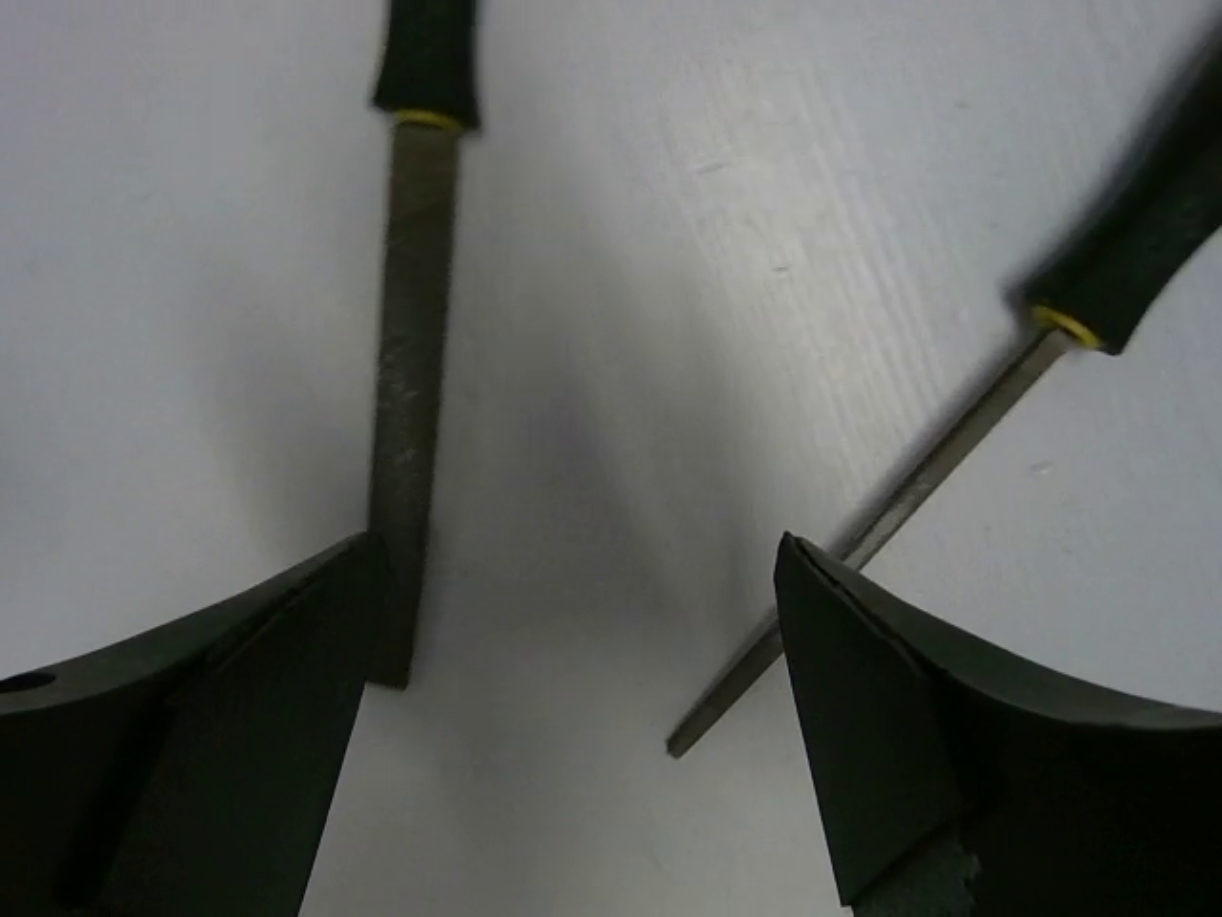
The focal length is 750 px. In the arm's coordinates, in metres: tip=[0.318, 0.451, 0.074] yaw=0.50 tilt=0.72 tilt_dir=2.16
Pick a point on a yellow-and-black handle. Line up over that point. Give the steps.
Yellow-and-black handle: at (1096, 291)
Where the gripper would land: (602, 498)
Offset right in the picture ≈ 0.112 m
Offset up in the picture ≈ 0.054 m
Picture right, in the arm's axes = (cos(yaw), sin(yaw)) = (cos(0.50), sin(0.50)) = (0.878, 0.479)
Picture up, in the arm's axes = (-sin(yaw), cos(yaw)) = (-0.479, 0.878)
Move = offset right × picture right + offset up × picture up = 0.112 × (0.878, 0.479) + 0.054 × (-0.479, 0.878) = (0.072, 0.101) m
Goal = tip + move = (0.318, 0.451) + (0.072, 0.101) = (0.390, 0.552) m
Length of the move = √(0.072² + 0.101²) = 0.124 m
Already lined up (within 0.02 m)? 0.124 ≥ 0.02, so no
